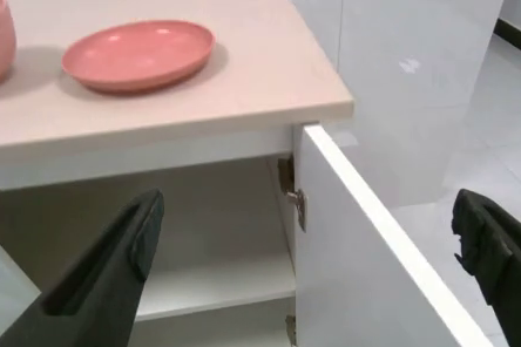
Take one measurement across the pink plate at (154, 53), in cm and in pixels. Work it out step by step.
True size ≈ 16.2 cm
Opposite edges: (64, 69), (213, 44)
Apparent size = √((213 - 64)² + (69 - 44)²) = 151 px
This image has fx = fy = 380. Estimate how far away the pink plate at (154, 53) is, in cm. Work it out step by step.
Distance = focal length · true size / apparent size = 380 · 16.2 / 151 = 40.8 cm
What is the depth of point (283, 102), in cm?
36.1
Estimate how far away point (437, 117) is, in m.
1.155
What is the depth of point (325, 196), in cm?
36.4
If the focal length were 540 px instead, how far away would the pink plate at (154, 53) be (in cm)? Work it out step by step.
Distance = focal length · true size / apparent size = 540 · 16.2 / 151 = 57.9 cm
